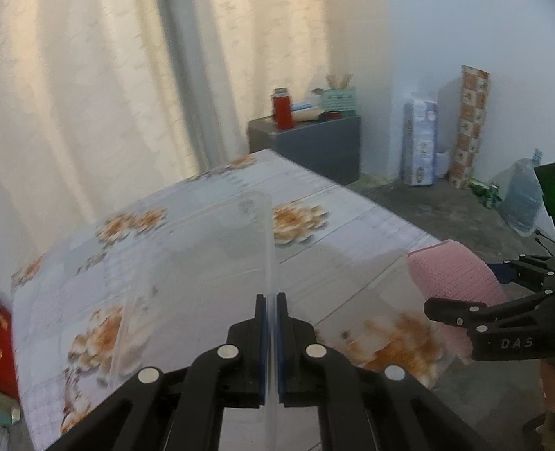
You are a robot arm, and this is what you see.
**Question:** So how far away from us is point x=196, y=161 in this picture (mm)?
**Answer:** 1043 mm

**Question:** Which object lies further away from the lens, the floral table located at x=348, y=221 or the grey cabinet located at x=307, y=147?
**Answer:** the grey cabinet

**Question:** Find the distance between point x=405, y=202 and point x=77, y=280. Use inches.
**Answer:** 53.0 in

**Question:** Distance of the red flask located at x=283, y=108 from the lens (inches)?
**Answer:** 38.0 in

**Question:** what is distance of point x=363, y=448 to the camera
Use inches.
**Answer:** 1.5 in

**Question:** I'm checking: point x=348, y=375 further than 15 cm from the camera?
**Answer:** no

